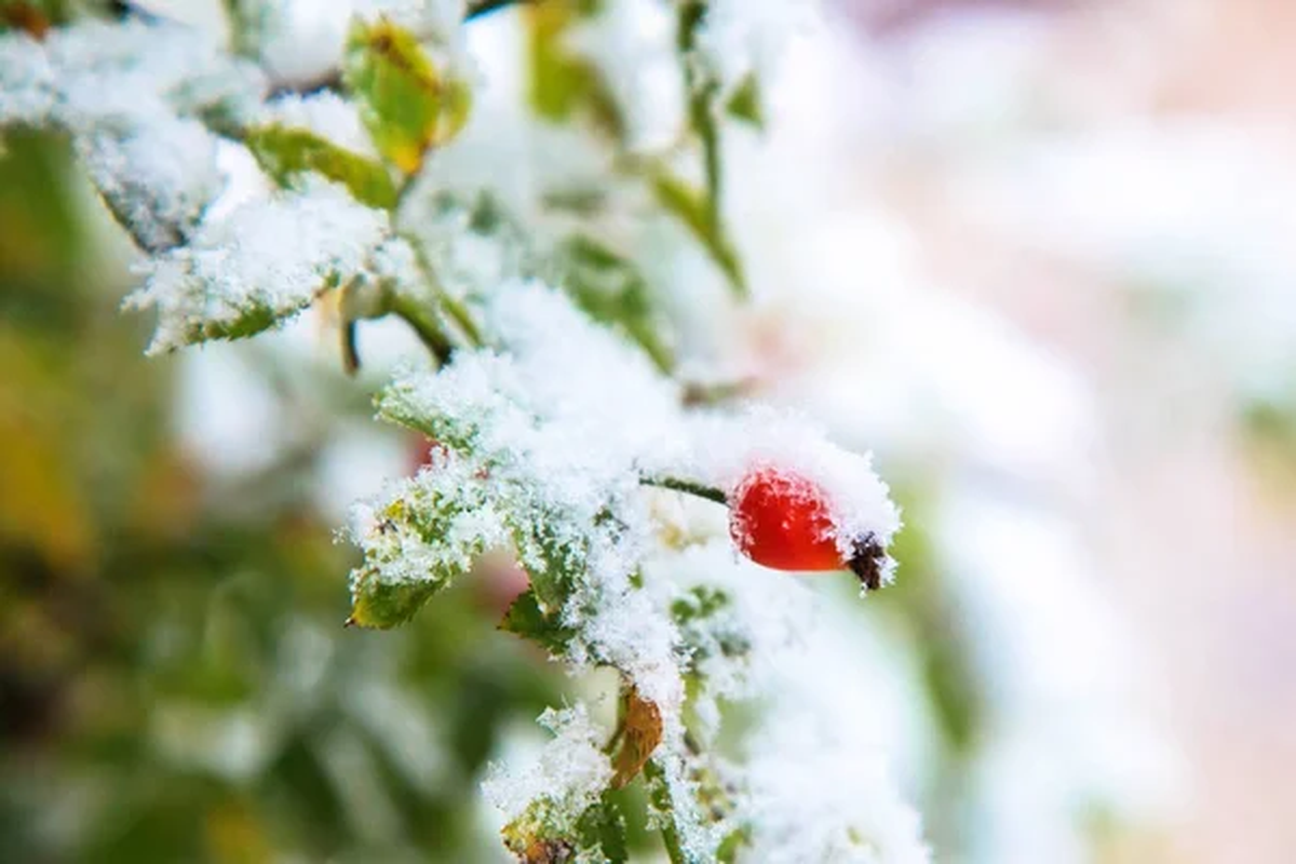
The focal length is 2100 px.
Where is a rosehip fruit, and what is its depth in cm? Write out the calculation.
Position in the image: (795, 528)
Opposite edges: (731, 493), (880, 573)
Span in pixels = √((880 - 731)² + (573 - 493)²) = 169 px
Real span ≈ 1.8 cm
Depth = focal length × real span / span in pixels = 2100 × 1.8 / 169 = 22.4 cm
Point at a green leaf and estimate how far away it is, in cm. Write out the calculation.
Position in the image: (402, 93)
Opposite edges: (357, 20), (435, 145)
Span in pixels = √((435 - 357)² + (145 - 20)²) = 147 px
Real span ≈ 1.8 cm
Depth = focal length × real span / span in pixels = 2100 × 1.8 / 147 = 25.7 cm
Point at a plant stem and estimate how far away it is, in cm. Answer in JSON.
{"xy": [687, 489], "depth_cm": 22.9}
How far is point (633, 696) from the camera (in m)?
0.214
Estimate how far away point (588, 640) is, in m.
0.213
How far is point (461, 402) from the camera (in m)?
0.221
